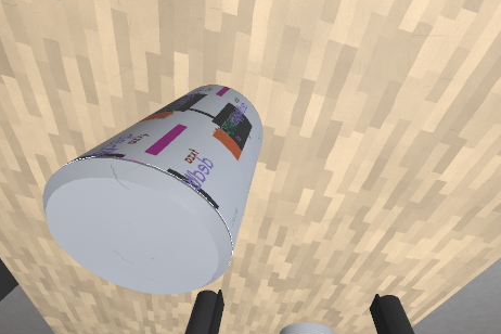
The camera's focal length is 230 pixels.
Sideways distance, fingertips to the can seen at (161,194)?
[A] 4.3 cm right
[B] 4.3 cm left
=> B
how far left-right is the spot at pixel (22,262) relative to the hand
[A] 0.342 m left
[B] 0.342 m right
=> A
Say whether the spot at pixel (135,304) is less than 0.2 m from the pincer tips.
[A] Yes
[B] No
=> B
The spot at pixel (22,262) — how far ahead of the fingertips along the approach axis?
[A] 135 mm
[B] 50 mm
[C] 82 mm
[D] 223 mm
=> A
